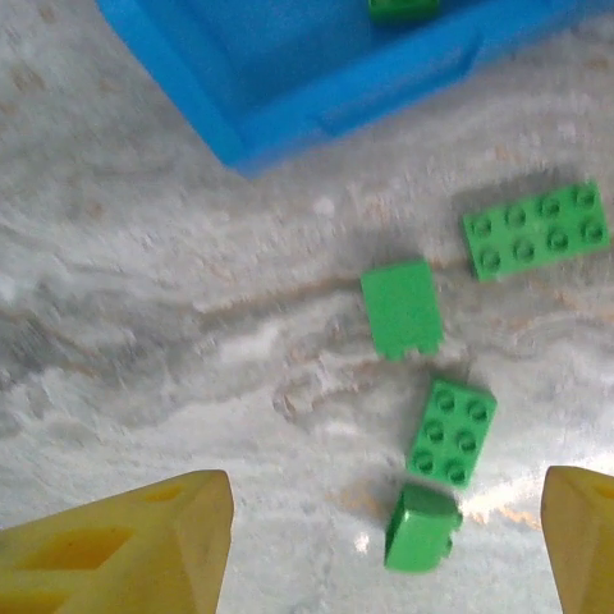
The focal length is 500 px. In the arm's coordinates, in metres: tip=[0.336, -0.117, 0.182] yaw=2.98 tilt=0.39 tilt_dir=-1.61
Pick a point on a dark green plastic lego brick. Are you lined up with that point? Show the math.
Dark green plastic lego brick: pixel (528, 233)
Going straight down, the gripper lands at: (400, 356)
Error right in the picture ≈ 0.060 m
Error up in the picture ≈ 0.061 m
Picture right, in the arm's axes = (cos(yaw), sin(yaw)) = (cos(2.98), sin(2.98)) = (-0.987, 0.161)
Picture up, in the arm's axes = (-sin(yaw), cos(yaw)) = (-0.161, -0.987)
Move = error right · picture right + error up · picture up = 0.060 · (-0.987, 0.161) + 0.061 · (-0.161, -0.987) = (-0.069, -0.051) m
Target = tip + move = (0.336, -0.117) + (-0.069, -0.051) = (0.267, -0.168) m
Distance to move = √((-0.069)² + (-0.051)²) = 0.086 m
Lined up (within 0.02 m)? 0.086 ≥ 0.02, so no
